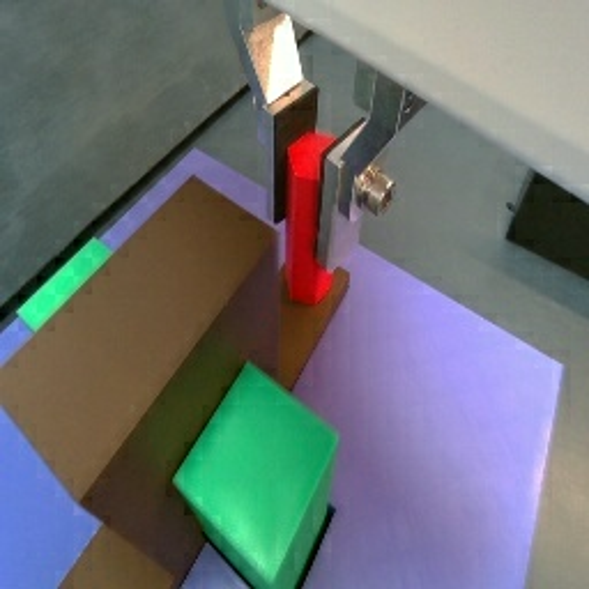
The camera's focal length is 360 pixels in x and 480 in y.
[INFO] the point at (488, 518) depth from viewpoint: 0.132 meters.
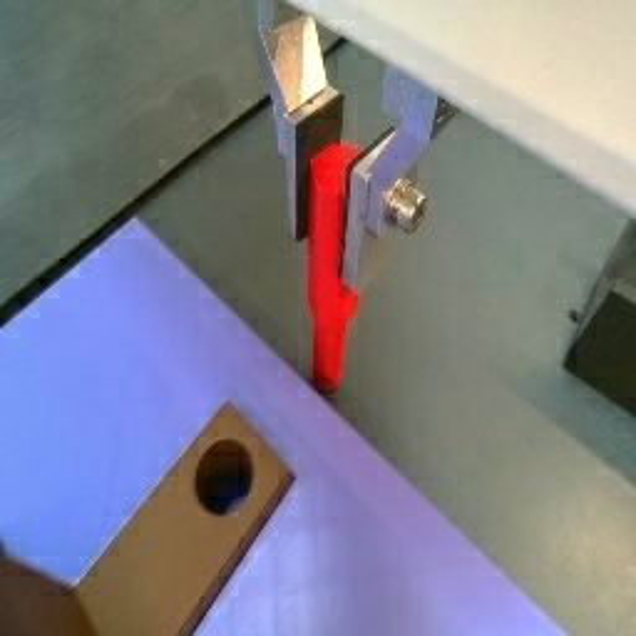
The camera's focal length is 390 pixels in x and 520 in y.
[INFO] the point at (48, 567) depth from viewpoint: 0.122 meters.
